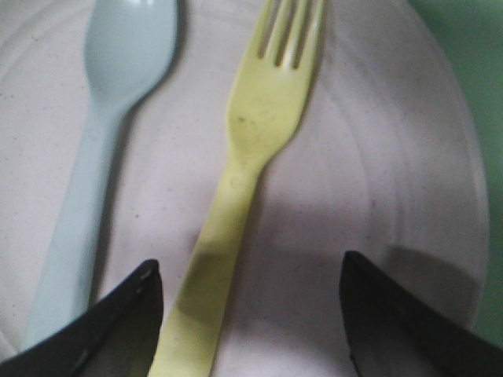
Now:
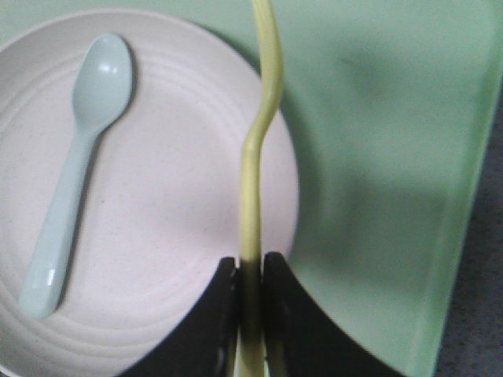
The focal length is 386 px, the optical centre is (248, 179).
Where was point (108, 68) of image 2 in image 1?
[139, 2]
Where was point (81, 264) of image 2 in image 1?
hidden
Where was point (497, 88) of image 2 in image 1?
out of view
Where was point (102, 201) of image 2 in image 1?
[136, 214]
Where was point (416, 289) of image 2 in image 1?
out of view
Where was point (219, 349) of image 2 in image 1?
on the gripper
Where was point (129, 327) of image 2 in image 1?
out of view
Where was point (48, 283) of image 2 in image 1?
hidden
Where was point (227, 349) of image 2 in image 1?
on the gripper
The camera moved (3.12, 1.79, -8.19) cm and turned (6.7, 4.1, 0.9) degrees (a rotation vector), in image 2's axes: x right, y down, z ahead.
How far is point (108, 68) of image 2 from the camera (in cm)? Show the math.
In image 1: (139, 2)
Lens distortion: small
Without the rotation = (139, 2) rotated by (-6.7, -4.1, -0.9) degrees = (112, 53)
Disparity in y = 53 - 68 = -15 px
Pixels from centre = 53 - 179 = -126 px
Depth = (focal length * move down - pixels from centre * move ahead) / disparity = (386 * 1.79 - (-126) * (-8.19)) / (-15) = (690.94 - 1031.94) / (-15) = -341 / (-15) = 22.7 cm
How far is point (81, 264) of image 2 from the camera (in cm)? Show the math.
In image 1: hidden, so can't triangulate
Estimated depth ~ 21.9 cm
